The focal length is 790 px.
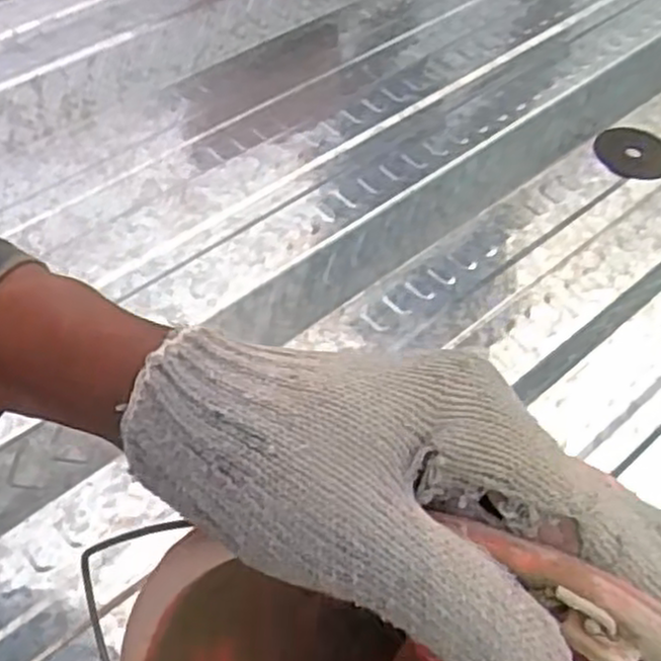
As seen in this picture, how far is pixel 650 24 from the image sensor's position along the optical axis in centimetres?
85.2

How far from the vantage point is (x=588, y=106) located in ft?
2.60

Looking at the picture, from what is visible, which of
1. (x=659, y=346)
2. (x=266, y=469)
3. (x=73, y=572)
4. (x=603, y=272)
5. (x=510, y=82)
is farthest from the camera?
(x=510, y=82)

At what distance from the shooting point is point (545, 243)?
2.337ft

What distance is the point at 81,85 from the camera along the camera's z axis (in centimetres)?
75.9

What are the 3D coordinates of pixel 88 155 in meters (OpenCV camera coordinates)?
(-0.226, -0.163, 0.733)

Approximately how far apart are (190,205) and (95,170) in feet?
0.46

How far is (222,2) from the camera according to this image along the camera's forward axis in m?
0.82

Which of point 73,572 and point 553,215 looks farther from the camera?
point 553,215

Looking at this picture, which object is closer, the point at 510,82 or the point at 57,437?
the point at 57,437

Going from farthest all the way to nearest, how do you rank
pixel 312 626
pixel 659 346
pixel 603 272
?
pixel 603 272 → pixel 659 346 → pixel 312 626

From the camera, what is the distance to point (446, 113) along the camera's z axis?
0.73 meters

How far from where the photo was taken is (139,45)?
78.4cm

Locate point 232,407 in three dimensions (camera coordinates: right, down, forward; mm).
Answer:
(-27, 21, 218)

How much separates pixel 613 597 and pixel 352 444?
0.08m

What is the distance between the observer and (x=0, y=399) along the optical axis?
0.27 meters

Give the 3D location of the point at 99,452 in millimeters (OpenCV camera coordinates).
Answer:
(-161, 86, 541)

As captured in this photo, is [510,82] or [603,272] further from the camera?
[510,82]

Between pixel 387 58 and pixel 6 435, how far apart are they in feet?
1.85

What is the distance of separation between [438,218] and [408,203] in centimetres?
3.9

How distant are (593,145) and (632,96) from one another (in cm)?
8.7

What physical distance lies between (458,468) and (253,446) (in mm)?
57

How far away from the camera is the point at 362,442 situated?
0.697 ft
